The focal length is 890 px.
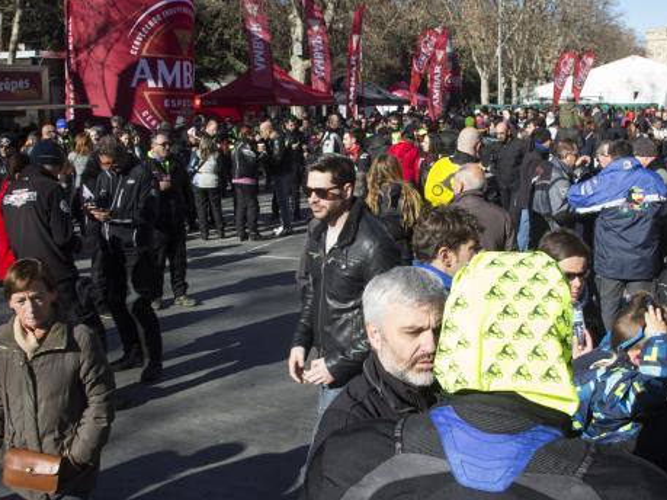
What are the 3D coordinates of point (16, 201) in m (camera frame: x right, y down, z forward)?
(-2.21, -0.34, 6.43)

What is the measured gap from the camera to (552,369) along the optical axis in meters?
1.65

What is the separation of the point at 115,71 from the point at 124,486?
37.0 feet

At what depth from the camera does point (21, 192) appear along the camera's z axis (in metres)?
6.44

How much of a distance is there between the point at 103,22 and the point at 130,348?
9.10 m

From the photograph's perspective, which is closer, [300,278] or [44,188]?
[300,278]

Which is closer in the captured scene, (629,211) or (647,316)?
(647,316)

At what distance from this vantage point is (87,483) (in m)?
3.61

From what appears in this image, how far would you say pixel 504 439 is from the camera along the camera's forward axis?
4.94 ft

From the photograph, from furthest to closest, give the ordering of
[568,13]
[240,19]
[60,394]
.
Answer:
[568,13] → [240,19] → [60,394]

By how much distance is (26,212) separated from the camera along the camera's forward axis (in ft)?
21.0

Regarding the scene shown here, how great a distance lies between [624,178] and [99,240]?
4.06m

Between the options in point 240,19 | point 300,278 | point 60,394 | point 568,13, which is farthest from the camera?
point 568,13

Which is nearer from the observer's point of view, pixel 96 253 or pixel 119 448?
pixel 119 448

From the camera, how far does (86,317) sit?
662 centimetres

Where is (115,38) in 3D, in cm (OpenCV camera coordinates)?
(-359, -350, 1501)

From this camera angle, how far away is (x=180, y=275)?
32.0 feet

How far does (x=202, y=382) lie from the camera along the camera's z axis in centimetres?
711

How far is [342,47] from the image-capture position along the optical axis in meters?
49.8

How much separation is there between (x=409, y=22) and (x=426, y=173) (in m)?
46.0

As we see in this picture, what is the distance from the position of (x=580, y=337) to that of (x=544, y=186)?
482cm

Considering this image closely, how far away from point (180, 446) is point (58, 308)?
2.20m

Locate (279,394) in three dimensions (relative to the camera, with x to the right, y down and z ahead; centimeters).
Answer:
(-40, 109, 680)
